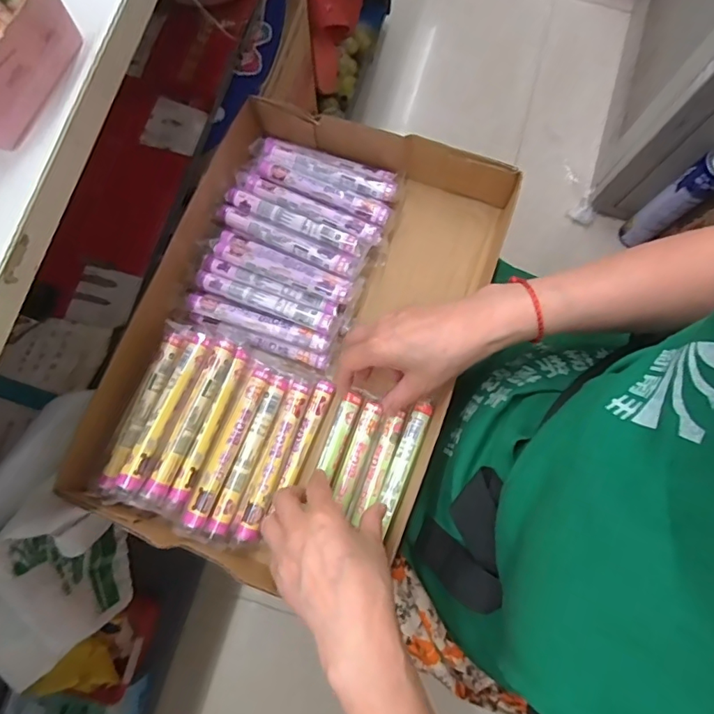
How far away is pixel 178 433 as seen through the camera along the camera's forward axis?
43.2 centimetres

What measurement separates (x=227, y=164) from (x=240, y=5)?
340mm

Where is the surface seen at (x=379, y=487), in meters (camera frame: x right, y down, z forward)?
(0.020, 0.115, 0.450)

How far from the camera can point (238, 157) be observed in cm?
51.8

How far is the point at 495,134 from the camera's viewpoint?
1451 mm

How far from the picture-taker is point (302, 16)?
87.7cm

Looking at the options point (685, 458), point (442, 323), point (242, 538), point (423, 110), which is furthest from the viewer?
point (423, 110)

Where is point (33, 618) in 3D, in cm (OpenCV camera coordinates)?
(-29.4, 23.7, 46.1)

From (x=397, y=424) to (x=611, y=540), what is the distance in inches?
9.87

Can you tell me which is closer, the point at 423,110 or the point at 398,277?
the point at 398,277

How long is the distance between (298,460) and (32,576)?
26.2 cm

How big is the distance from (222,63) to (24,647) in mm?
700

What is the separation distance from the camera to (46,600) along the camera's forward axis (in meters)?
0.48

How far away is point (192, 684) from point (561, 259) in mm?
1282

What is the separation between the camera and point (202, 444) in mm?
448

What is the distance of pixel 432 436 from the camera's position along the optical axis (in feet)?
1.51

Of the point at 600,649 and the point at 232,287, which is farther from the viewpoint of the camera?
the point at 232,287

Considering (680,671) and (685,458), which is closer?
(680,671)

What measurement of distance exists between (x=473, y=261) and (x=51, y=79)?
14.21 inches

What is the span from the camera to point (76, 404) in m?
0.54

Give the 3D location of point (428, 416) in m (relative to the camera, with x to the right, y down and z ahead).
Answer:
(0.064, 0.054, 0.458)

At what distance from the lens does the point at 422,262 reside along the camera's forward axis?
1.667 ft

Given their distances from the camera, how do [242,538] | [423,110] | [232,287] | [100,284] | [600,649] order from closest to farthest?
[600,649] < [242,538] < [232,287] < [100,284] < [423,110]
